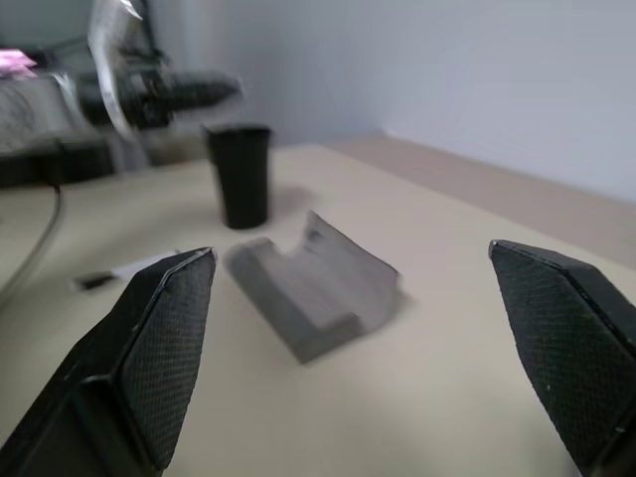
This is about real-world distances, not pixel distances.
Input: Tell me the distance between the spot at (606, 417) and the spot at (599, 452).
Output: 7 mm.
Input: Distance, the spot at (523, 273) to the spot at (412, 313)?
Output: 253 mm.
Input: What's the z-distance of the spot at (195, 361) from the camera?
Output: 84 mm.
